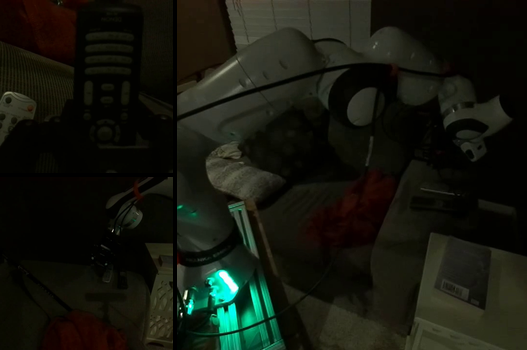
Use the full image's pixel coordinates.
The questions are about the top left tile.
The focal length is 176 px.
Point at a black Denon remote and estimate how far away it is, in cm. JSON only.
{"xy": [108, 64], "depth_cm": 12.8}
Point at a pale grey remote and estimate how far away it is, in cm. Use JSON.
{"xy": [0, 129], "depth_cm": 20.1}
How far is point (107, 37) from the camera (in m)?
0.125
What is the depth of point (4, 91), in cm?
23.9
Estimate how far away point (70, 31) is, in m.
0.399
